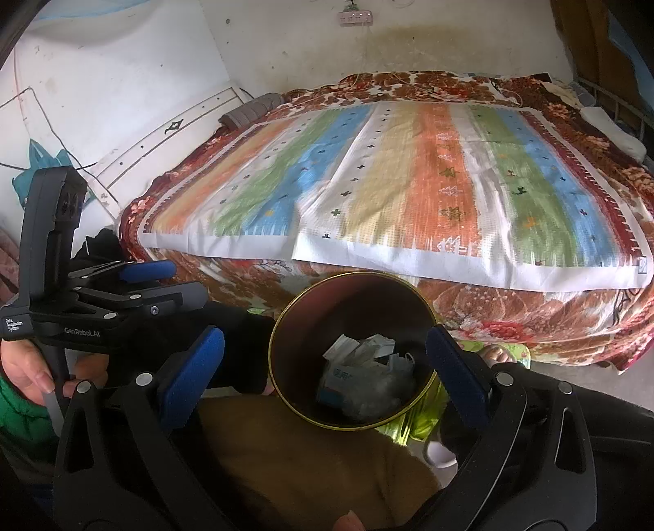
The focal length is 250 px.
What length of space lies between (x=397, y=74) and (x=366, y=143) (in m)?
0.830

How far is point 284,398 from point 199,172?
917mm

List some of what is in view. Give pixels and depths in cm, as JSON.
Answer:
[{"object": "trash", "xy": [360, 367], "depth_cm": 43.9}, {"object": "striped sheet", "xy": [408, 184], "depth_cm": 43.7}]

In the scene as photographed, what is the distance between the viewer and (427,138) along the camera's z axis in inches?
22.32

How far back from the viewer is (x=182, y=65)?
3.369 feet

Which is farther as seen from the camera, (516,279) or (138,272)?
(516,279)

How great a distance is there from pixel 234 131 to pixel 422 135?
105.5 cm

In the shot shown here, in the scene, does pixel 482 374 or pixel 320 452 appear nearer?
pixel 482 374

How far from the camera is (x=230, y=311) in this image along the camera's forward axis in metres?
0.434

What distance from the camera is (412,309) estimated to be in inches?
15.14

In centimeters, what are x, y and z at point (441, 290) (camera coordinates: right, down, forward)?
(17.7, 4.9, 34.9)

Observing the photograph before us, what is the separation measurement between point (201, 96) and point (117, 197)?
2.763 ft

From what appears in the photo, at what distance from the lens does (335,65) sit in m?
1.139

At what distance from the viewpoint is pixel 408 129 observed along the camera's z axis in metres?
0.634

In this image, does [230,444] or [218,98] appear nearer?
[230,444]

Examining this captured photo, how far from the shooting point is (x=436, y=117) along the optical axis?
0.674 meters

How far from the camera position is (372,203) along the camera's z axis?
1.357 feet

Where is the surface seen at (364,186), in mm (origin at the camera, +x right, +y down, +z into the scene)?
(76, -137, 462)
